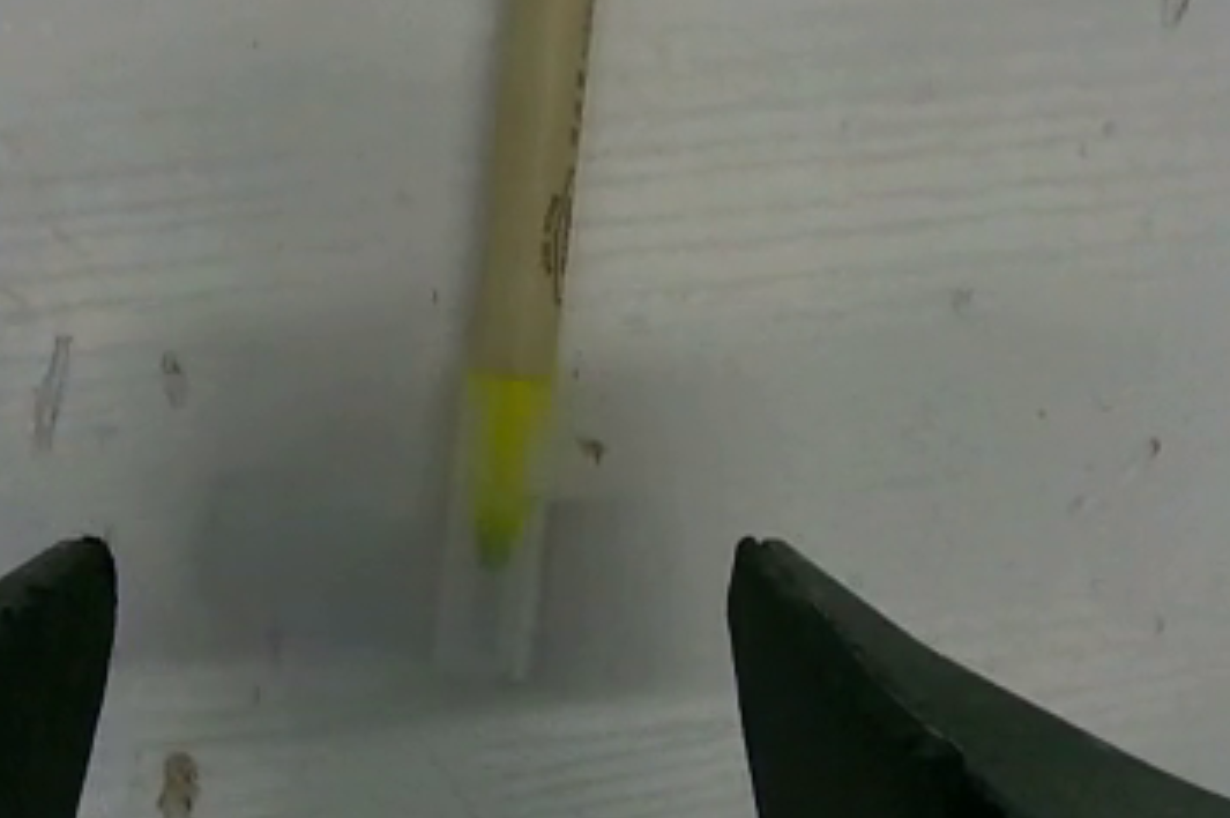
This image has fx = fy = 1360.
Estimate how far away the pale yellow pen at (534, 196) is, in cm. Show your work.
Actual span ≈ 1.1 cm
Edges: (487, 192), (573, 201)
Span in pixels = √((573 - 487)² + (201 - 192)²) = 86 px
Distance from the camera = focal length × actual span / span in pixels = 1360 × 1.1 / 86 = 17.4 cm
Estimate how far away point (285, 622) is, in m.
0.177
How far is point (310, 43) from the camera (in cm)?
17.1
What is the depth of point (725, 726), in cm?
18.1
